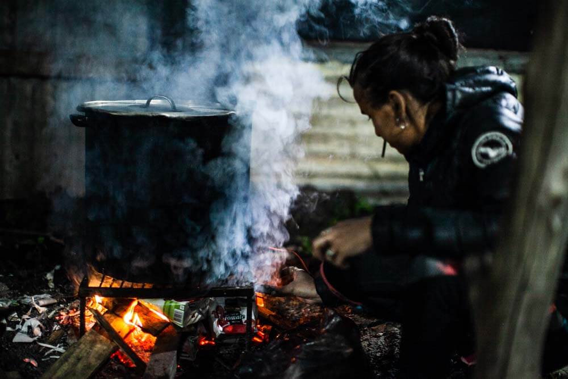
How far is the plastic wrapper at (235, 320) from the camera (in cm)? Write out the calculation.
Edge pixels: (209, 313), (256, 313)
Actual span: about 31.2 cm
Apparent span = 256 - 209 = 47 px
Focal length: about 510 px
Depth = focal length * actual span / apparent span = 510 * 31.2 / 47 = 338.6 cm
